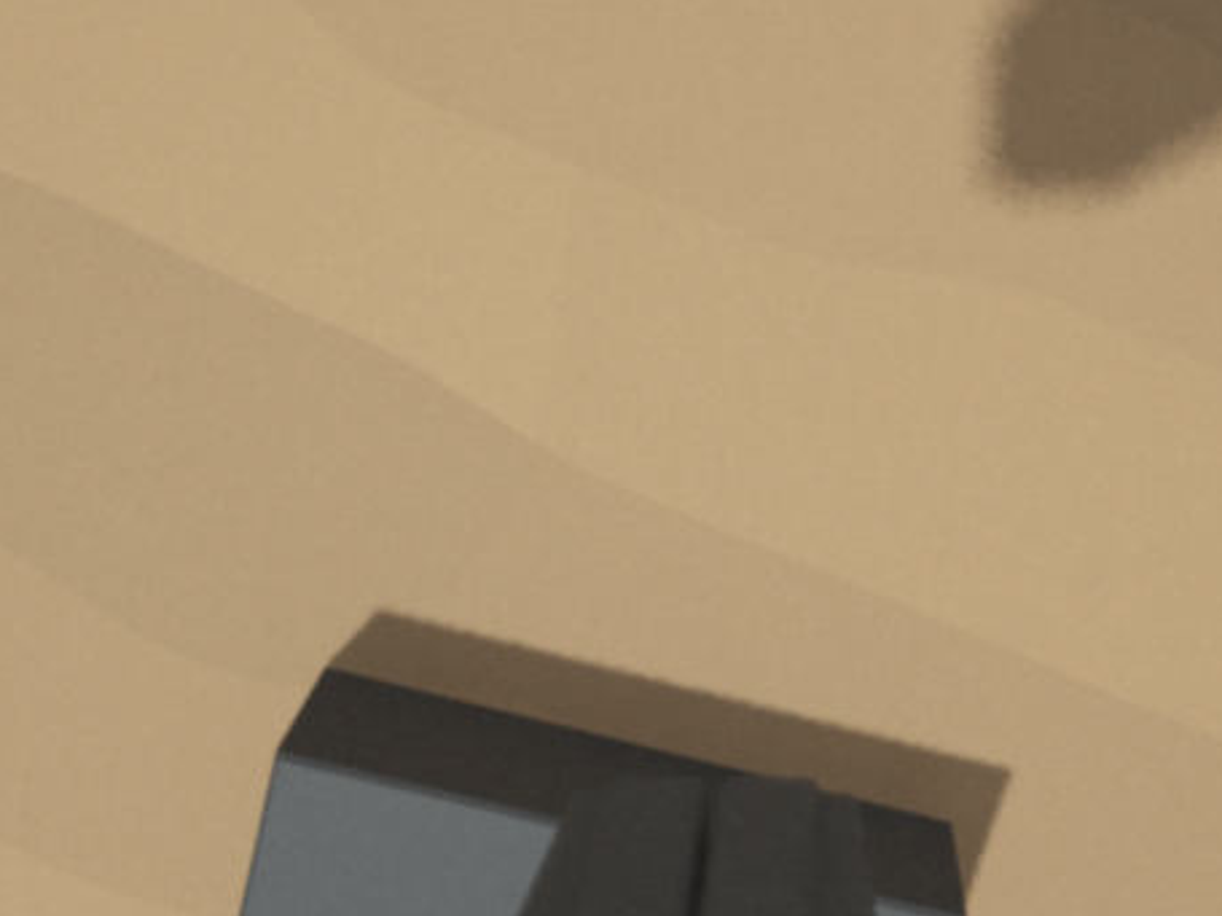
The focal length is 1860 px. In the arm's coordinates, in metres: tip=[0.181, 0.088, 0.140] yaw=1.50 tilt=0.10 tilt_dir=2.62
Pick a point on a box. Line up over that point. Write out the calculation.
Box: pixel (425, 914)
Going straight down, the gripper lands at: (750, 419)
Gap right in the image ≈ -0.040 m
Gap up in the image ≈ -0.056 m
Image right, in the arm's axes = (cos(yaw), sin(yaw)) = (cos(1.50), sin(1.50)) = (0.071, 0.997)
Image up, in the arm's axes = (-sin(yaw), cos(yaw)) = (-0.997, 0.071)
Move = gap right * image right + gap up * image up = -0.040 * (0.071, 0.997) + (-0.056) * (-0.997, 0.071) = (0.053, -0.044) m
Target = tip + move = (0.181, 0.088) + (0.053, -0.044) = (0.234, 0.044) m
Distance to move = sqrt(0.053^2 + (-0.044)^2) = 0.069 m
Already lined up (within 0.02 m)? 0.069 >= 0.02, so no
